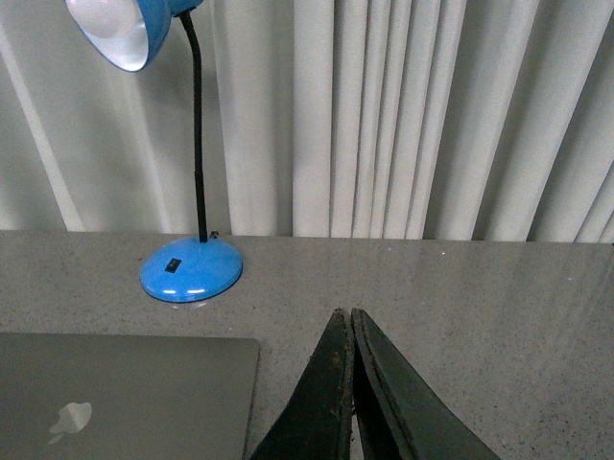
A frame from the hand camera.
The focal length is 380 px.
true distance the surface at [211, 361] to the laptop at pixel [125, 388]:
0.08 meters
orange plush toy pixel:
not in the image
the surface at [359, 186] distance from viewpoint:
0.57 meters
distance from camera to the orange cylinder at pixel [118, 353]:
can't see any orange cylinder
